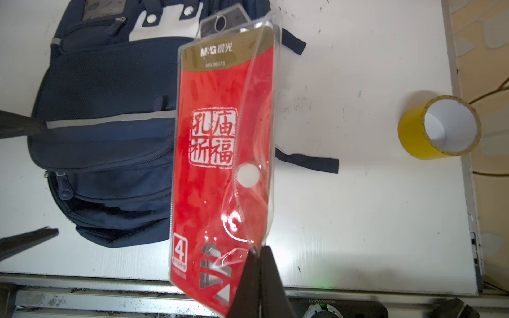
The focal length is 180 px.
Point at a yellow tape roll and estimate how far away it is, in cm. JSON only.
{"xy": [439, 129], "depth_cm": 33.1}
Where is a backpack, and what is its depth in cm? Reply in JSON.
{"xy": [105, 105], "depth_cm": 25.0}
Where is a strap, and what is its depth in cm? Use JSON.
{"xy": [327, 164], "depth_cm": 32.5}
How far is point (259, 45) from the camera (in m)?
0.114
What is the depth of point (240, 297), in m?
0.064
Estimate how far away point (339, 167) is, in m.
0.325
